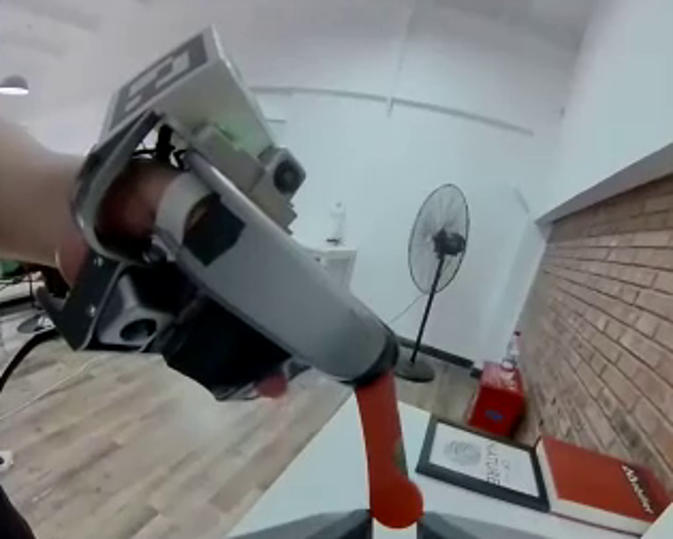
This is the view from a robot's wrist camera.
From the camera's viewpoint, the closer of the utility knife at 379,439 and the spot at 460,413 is the utility knife at 379,439.
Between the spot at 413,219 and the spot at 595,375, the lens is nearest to the spot at 595,375.
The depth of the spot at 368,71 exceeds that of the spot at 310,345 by 273 cm.
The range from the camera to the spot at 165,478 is 96 cm.
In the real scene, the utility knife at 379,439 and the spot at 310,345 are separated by 4 cm, point to point.
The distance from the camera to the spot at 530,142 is 227 cm.
